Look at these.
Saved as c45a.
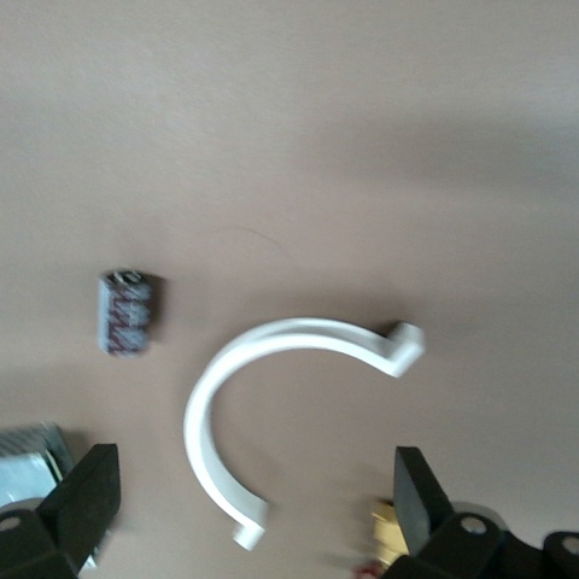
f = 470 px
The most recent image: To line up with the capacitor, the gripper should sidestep left.
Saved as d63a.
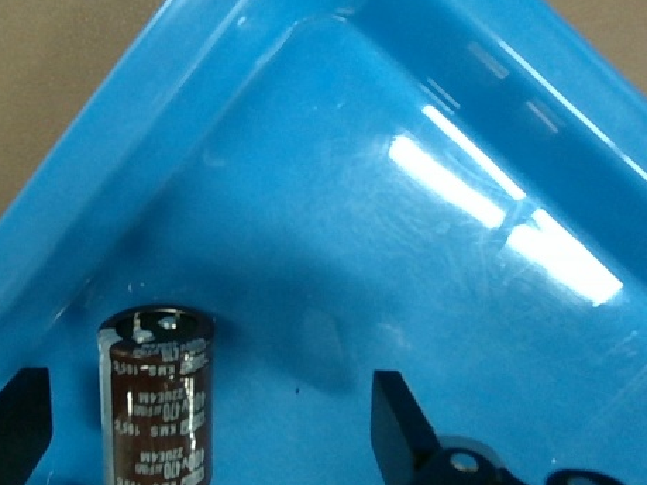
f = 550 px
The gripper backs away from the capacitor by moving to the right.
